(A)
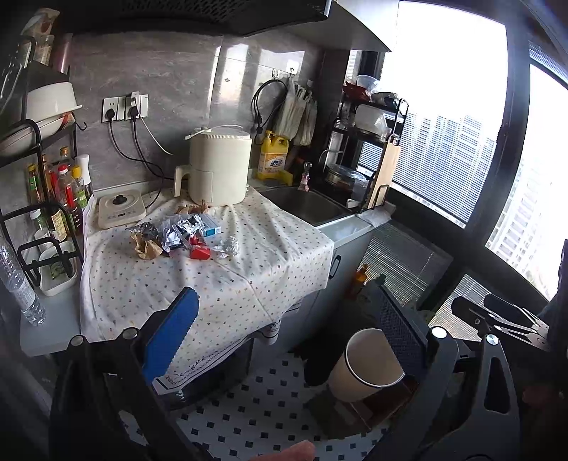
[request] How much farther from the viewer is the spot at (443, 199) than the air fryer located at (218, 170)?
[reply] by 17.5 cm
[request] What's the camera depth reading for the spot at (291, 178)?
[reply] I'd estimate 104.1 cm.
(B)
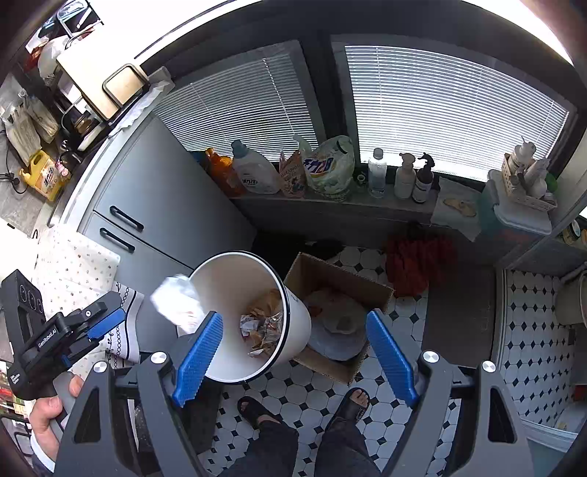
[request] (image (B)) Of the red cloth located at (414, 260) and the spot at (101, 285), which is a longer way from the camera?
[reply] the red cloth located at (414, 260)
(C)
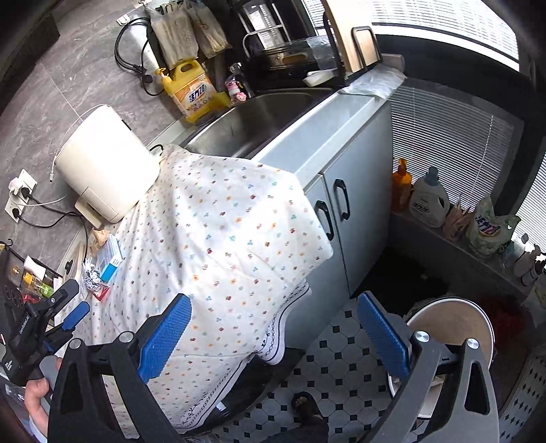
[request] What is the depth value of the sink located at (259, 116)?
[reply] 57.9 cm or so.
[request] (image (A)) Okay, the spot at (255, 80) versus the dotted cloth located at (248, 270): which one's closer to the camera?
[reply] The dotted cloth located at (248, 270), I think.
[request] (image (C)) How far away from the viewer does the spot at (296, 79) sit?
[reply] Depth: 44.9 cm.
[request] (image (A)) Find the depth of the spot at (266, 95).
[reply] 87.9 cm.
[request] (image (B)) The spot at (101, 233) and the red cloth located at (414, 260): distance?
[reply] It's about 101.0 cm.
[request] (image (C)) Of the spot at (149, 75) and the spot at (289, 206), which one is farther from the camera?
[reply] I'd go with the spot at (149, 75).
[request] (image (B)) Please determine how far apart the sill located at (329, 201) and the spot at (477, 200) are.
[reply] 56.2 cm or so.
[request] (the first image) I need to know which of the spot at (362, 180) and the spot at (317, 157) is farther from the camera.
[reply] The spot at (317, 157) is the farther one.
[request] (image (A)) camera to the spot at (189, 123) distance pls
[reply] Close to 73.5 cm.
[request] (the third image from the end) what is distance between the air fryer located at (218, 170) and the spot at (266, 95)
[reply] Around 49.9 cm, point to point.
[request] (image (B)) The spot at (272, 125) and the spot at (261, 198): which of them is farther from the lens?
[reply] The spot at (261, 198) sits farther back.
